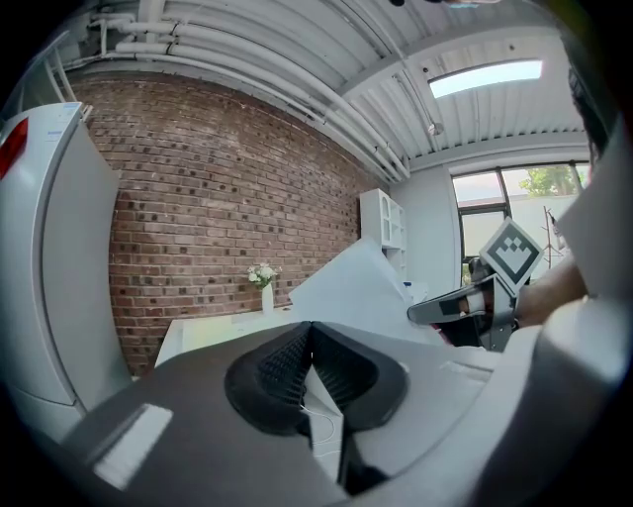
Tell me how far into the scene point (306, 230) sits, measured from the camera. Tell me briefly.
128.5 centimeters, roughly.
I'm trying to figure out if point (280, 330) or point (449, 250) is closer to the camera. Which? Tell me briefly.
Point (280, 330) is closer to the camera.
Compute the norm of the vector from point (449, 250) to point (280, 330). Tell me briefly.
Around 287.3 centimeters.
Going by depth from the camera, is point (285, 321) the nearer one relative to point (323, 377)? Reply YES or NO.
NO
